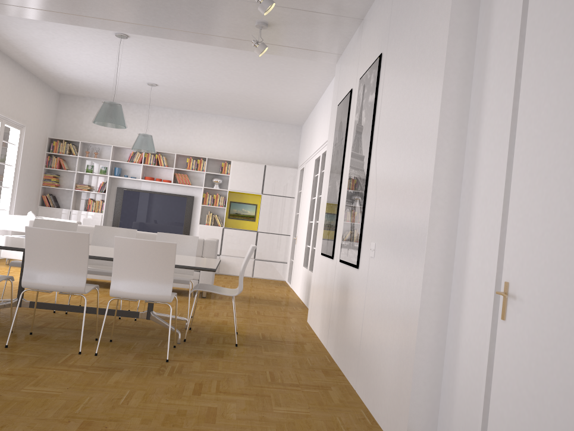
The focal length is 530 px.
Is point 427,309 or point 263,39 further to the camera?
point 263,39

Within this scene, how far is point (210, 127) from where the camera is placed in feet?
38.8

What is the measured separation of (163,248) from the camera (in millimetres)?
4085

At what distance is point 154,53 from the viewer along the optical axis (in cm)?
786

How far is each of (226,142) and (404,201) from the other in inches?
353

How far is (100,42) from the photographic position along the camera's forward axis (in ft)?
25.0

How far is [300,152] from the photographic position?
11.7 meters

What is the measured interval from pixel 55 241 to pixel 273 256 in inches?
302

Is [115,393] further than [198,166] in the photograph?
No

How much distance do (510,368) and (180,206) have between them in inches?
395

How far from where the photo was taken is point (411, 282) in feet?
9.75

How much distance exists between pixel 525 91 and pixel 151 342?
3717 millimetres

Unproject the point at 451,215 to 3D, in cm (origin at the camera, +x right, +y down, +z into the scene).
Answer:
(88, 0, 282)

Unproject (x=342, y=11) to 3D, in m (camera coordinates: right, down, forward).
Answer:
(0.55, -2.01, 5.15)

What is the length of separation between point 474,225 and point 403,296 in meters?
0.67

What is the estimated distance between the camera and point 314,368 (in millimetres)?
4443

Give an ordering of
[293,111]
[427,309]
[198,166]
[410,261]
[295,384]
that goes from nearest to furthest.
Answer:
1. [427,309]
2. [410,261]
3. [295,384]
4. [293,111]
5. [198,166]

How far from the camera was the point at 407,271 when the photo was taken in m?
3.05

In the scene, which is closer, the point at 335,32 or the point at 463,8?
the point at 463,8

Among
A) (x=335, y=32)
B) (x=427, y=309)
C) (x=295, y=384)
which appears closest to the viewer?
(x=427, y=309)

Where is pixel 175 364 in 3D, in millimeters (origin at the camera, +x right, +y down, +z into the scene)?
(-857, 1144, 4098)

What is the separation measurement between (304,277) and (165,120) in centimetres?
528

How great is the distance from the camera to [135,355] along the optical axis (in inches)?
166
